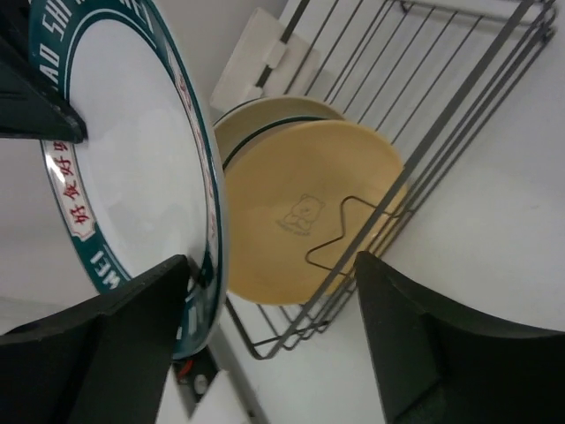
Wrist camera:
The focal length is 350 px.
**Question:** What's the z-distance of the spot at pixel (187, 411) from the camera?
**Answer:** Somewhere near 57.6 centimetres.

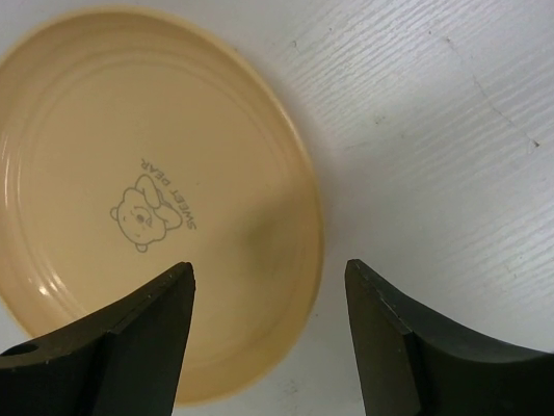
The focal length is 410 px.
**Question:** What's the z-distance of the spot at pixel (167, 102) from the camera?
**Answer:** Somewhere near 20.5 centimetres.

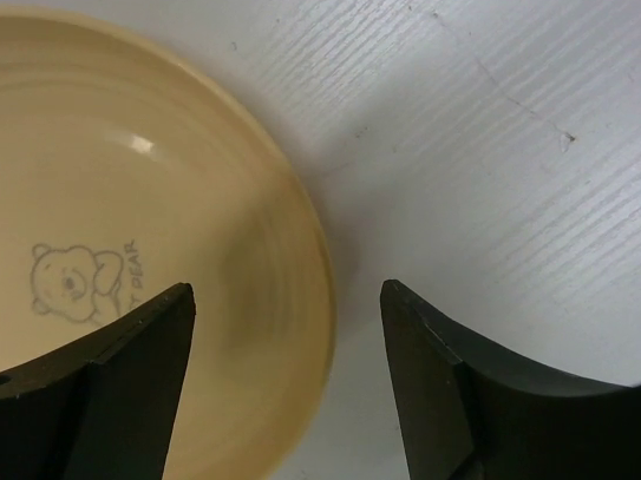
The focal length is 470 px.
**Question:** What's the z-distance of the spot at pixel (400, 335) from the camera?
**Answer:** Somewhere near 12.0 centimetres.

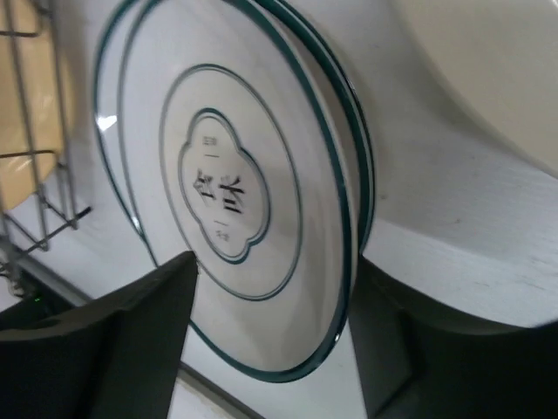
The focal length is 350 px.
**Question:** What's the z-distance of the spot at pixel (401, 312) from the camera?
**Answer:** Somewhere near 7.9 centimetres.

